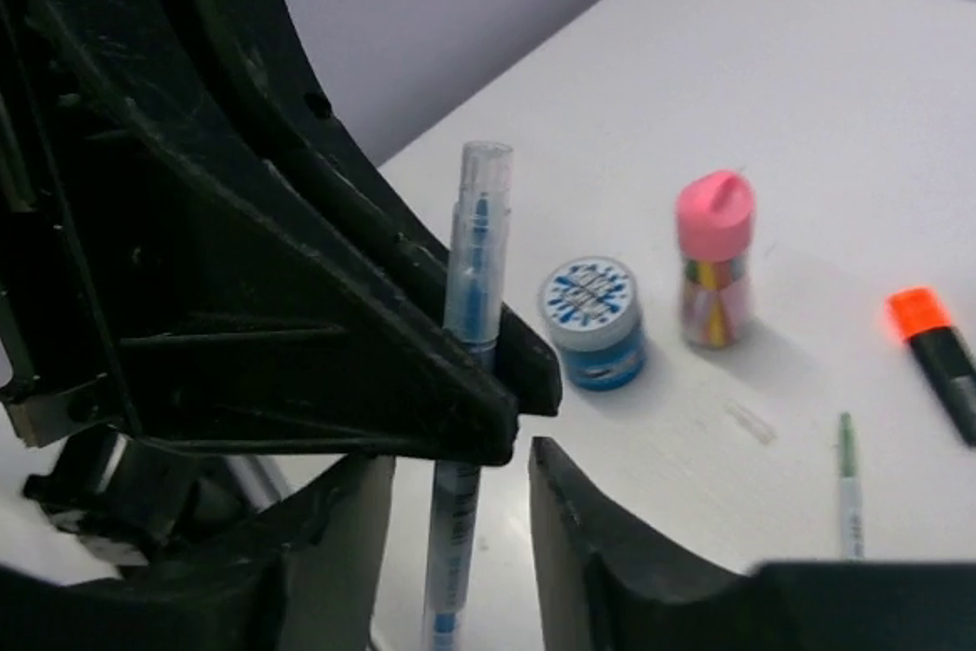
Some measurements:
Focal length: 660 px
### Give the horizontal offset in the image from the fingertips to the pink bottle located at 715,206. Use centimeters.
Roughly 12.9 centimeters to the right for the pink bottle located at 715,206.

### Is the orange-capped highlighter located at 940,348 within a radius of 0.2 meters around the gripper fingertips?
No.

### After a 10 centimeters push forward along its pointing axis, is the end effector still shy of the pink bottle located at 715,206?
Yes.

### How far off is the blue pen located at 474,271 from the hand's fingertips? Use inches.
2.1 inches, roughly.

